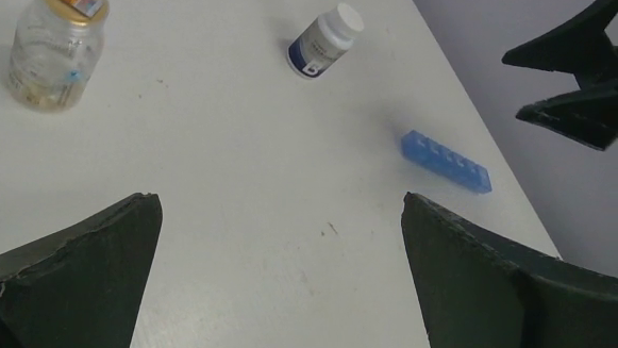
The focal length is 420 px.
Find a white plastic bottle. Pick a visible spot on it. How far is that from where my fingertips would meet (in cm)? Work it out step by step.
Where the fingertips would meet: pixel (278, 202), depth ≈ 14.9 cm
White plastic bottle: pixel (331, 35), depth ≈ 44.9 cm
Ahead = object depth − fingertip depth = 44.9 − 14.9 = 30.0 cm
Right of the fingertips ≈ 5.7 cm
Down from the fingertips ≈ -14.3 cm
Straight-line distance = √(ahead² + right² + down²) = √(30.0² + 5.7² + (-14.3)²) = 33.7 cm
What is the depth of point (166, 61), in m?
0.387
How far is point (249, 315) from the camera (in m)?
0.322
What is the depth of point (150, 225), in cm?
14.2
